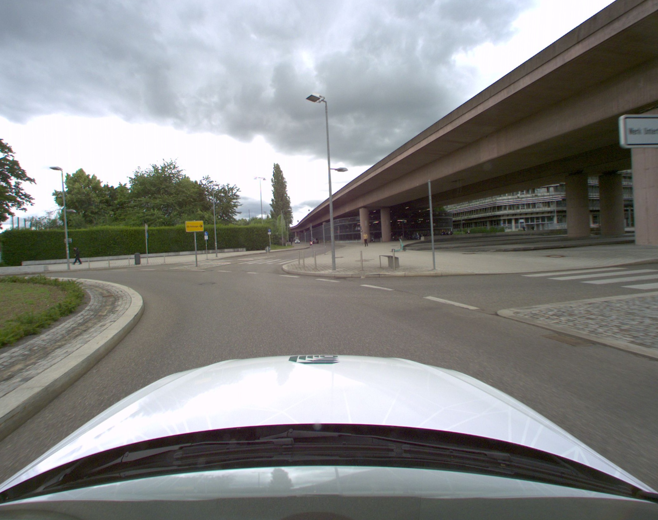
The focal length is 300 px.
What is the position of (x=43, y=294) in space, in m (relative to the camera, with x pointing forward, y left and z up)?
(9.84, 9.95, -1.17)

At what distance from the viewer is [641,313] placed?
554cm

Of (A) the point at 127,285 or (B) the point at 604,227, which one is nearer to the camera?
(A) the point at 127,285

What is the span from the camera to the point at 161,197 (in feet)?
144

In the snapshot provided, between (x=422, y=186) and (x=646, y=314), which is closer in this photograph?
(x=646, y=314)

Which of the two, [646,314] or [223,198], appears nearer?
[646,314]

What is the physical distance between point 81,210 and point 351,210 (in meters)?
52.8

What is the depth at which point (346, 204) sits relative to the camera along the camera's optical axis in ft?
249

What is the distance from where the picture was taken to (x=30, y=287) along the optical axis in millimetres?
11602

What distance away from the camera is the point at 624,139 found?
498cm

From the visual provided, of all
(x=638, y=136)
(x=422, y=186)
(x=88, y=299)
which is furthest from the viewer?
(x=422, y=186)

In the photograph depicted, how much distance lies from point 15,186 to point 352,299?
46.5 m

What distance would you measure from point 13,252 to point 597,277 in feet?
154

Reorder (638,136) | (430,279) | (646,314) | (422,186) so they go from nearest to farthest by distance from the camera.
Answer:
(638,136) → (646,314) → (430,279) → (422,186)

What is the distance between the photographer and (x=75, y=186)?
41419 mm

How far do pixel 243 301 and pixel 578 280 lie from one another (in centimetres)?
966

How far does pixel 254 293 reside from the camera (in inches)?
384

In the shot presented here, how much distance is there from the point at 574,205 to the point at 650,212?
22.3 m

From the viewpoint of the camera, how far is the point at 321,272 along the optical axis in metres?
14.2

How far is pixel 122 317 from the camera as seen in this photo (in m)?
5.88

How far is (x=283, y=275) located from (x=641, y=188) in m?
20.5

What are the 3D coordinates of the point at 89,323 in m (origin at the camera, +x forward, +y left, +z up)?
(5.73, 4.77, -1.23)

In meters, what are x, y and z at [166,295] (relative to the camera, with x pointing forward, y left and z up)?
(9.88, 5.53, -1.18)
